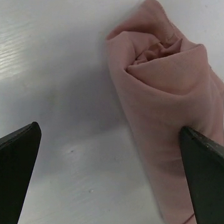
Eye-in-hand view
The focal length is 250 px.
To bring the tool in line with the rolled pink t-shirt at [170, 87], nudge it right.
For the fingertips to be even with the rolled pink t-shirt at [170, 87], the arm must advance 14 mm.
